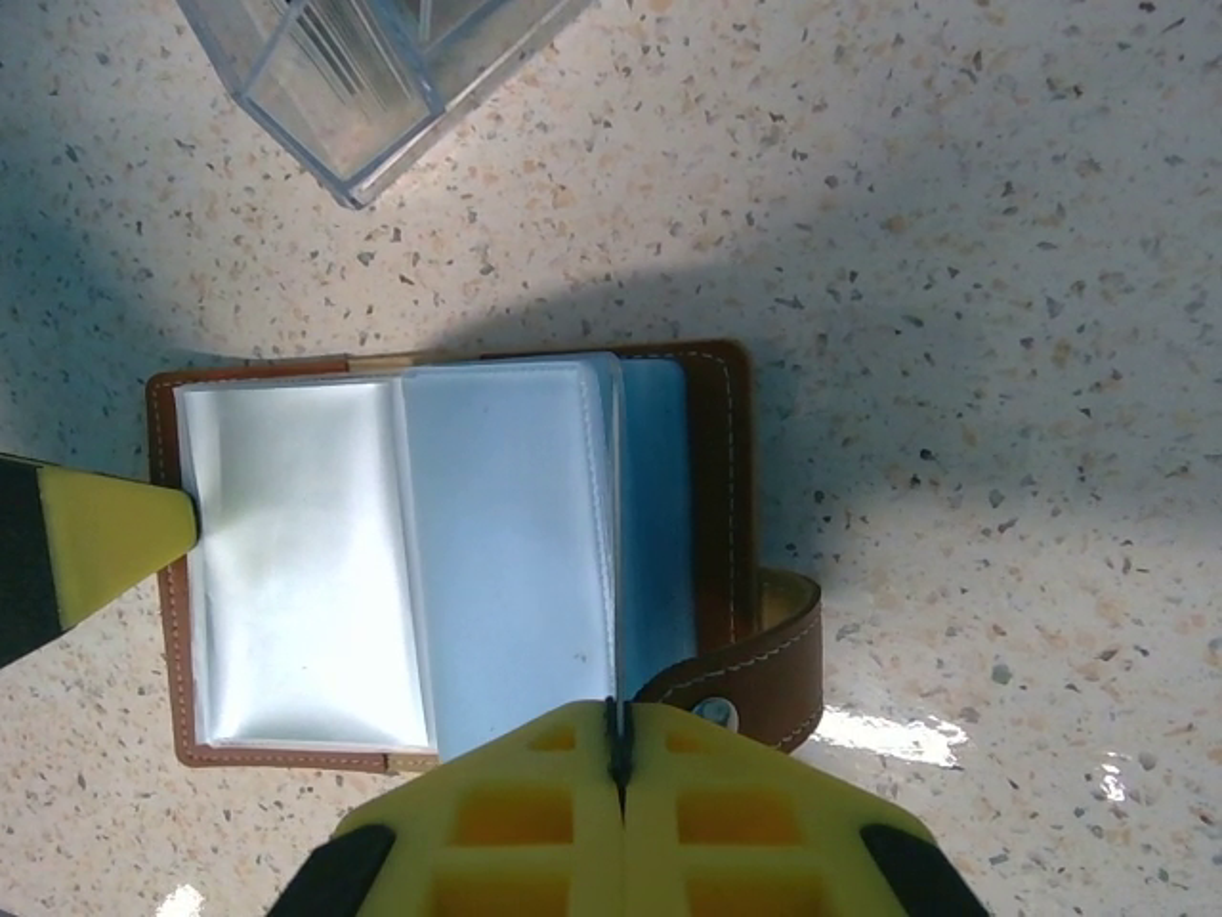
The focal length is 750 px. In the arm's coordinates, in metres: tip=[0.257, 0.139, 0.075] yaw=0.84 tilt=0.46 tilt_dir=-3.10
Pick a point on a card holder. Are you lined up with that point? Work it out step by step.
Card holder: at (757, 660)
Where the gripper would land: (722, 599)
Offset right in the image ≈ 0.013 m
Offset up in the image ≈ 0.002 m
Image right, in the arm's axes = (cos(yaw), sin(yaw)) = (cos(0.84), sin(0.84)) = (0.667, 0.745)
Image up, in the arm's axes = (-sin(yaw), cos(yaw)) = (-0.745, 0.667)
Move = offset right · image right + offset up · image up = 0.013 · (0.667, 0.745) + 0.002 · (-0.745, 0.667) = (0.007, 0.011) m
Goal = tip + move = (0.257, 0.139) + (0.007, 0.011) = (0.264, 0.150) m
Distance to move = √(0.007² + 0.011²) = 0.013 m
Lined up (within 0.02 m)? 0.013 < 0.02, so yes
